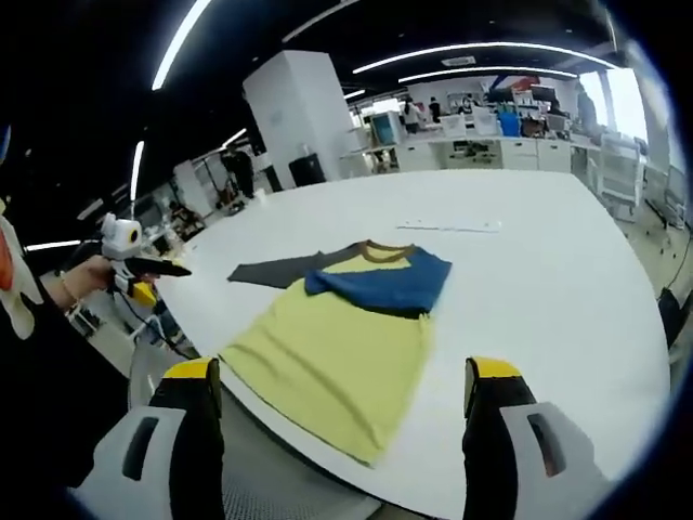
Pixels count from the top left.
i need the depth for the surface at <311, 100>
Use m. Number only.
2.508
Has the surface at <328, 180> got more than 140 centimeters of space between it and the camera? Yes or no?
Yes
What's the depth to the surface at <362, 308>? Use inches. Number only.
16.4
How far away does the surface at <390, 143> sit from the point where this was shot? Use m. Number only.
2.268
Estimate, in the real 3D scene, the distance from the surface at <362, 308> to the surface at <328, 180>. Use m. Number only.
2.862
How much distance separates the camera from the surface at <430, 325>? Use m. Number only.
0.330
